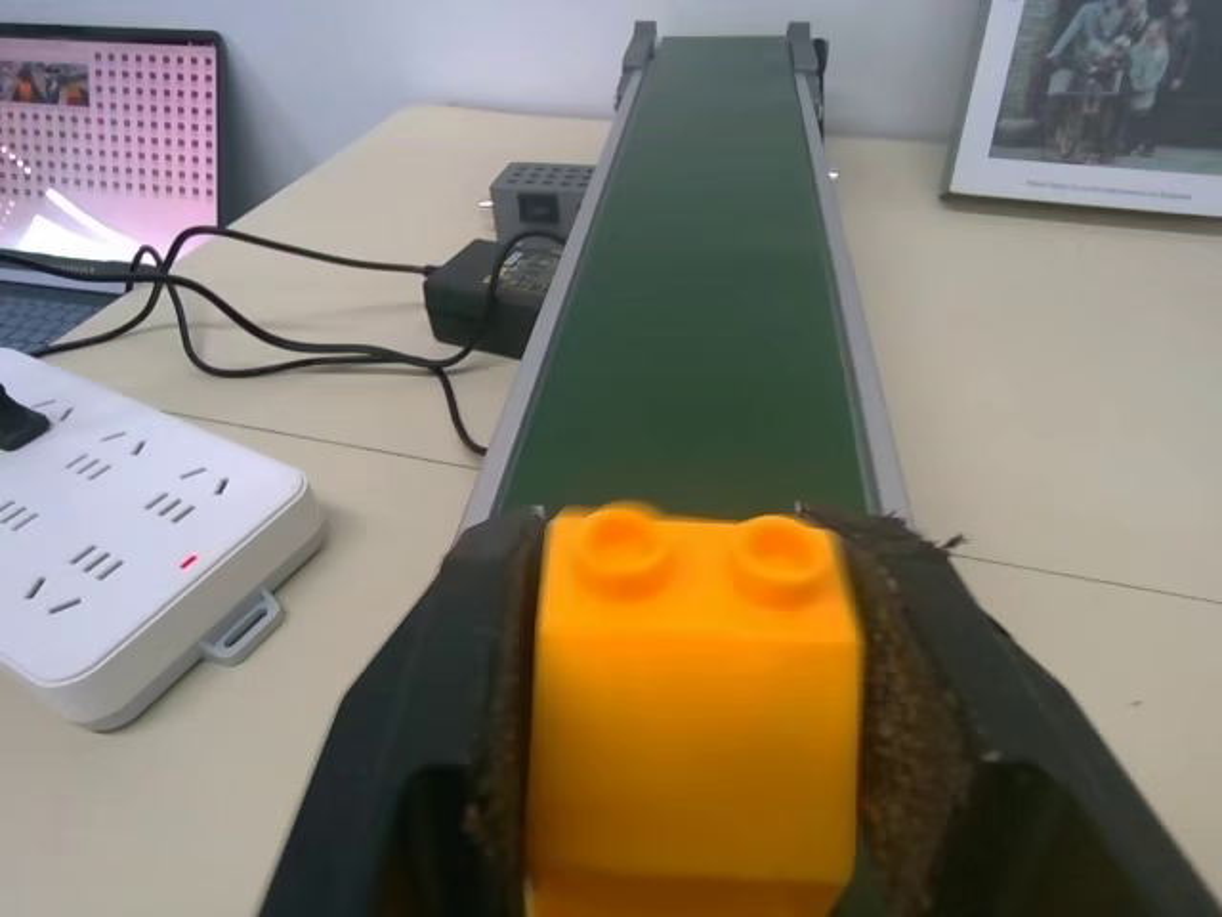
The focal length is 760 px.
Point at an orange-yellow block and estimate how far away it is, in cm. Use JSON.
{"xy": [697, 726], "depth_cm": 7.1}
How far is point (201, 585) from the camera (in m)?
0.230
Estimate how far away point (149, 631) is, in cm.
21.8
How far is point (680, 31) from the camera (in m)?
0.567
